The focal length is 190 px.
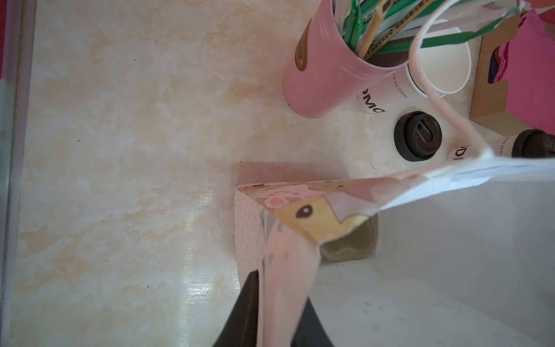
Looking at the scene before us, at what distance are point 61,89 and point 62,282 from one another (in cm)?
23.2

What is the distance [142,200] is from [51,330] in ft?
0.586

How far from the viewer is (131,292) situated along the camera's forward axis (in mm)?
264

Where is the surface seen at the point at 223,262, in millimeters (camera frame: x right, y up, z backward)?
(-75, -131, -294)

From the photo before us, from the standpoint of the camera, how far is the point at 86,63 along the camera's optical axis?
0.262 meters

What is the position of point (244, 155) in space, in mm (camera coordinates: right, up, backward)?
(-45, 21, -307)

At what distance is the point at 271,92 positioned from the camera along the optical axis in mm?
321

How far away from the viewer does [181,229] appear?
28.2 cm

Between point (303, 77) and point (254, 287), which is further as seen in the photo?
point (303, 77)

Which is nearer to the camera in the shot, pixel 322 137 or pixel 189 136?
pixel 189 136

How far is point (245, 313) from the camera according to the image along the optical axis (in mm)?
67

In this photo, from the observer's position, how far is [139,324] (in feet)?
0.869

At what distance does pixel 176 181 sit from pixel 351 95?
0.265 m

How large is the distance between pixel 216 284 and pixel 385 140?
37.7cm

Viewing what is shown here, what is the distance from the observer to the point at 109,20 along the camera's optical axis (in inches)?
10.62

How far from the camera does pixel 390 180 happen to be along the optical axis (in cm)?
6.4

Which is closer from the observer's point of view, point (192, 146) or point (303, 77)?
point (303, 77)
